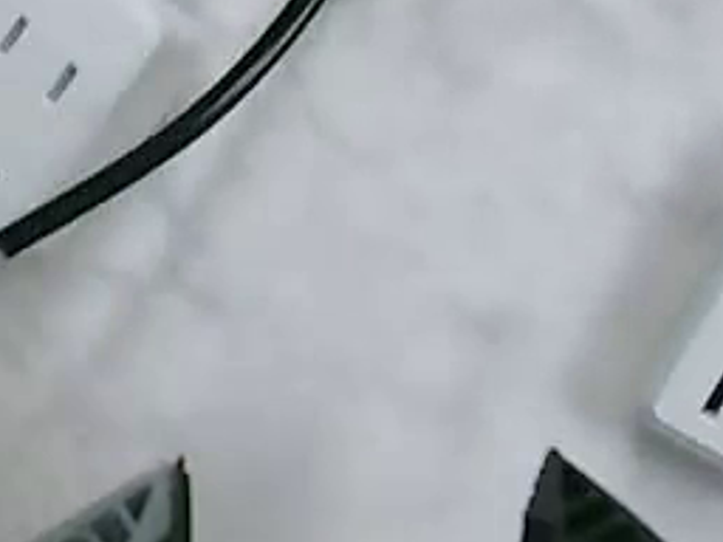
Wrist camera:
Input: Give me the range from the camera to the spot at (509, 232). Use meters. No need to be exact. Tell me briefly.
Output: The camera is separated from the spot at (509, 232) by 0.19 metres.
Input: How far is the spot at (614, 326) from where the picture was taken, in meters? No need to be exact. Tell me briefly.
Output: In this image, the depth of the spot at (614, 326) is roughly 0.19 metres.
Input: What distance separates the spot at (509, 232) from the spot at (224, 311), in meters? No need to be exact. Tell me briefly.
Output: The spot at (509, 232) and the spot at (224, 311) are 0.05 metres apart.
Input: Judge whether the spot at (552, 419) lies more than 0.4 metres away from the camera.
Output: No.
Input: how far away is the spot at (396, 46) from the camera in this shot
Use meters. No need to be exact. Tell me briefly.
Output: From the lens, the spot at (396, 46) is about 0.19 metres away.
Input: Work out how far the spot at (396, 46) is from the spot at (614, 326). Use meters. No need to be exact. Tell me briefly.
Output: Measured point to point, the spot at (396, 46) and the spot at (614, 326) are 0.05 metres apart.
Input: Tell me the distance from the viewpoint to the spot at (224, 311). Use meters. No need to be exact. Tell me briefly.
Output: Measured from the camera, the spot at (224, 311) is 0.21 metres away.
